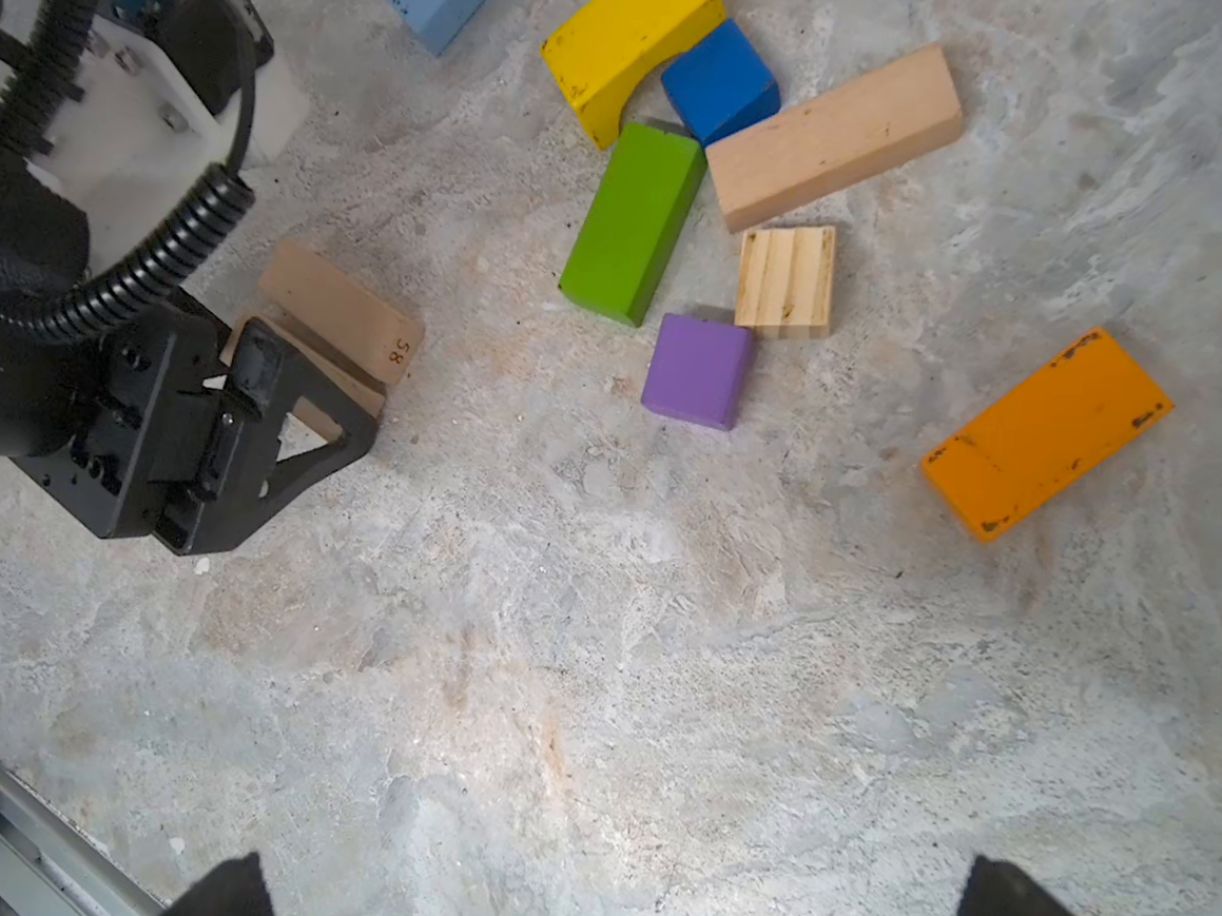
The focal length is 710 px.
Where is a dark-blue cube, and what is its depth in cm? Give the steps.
Location: (720, 86)
Edge pixels: (694, 48), (746, 127)
Apparent size = √((746 - 694)² + (127 - 48)²) = 95 px
Real size ≈ 3.3 cm
Distance = focal length · real size / apparent size = 710 · 3.3 / 95 = 24.7 cm
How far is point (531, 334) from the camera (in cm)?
27.1
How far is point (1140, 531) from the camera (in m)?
0.200
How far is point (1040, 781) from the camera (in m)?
0.202
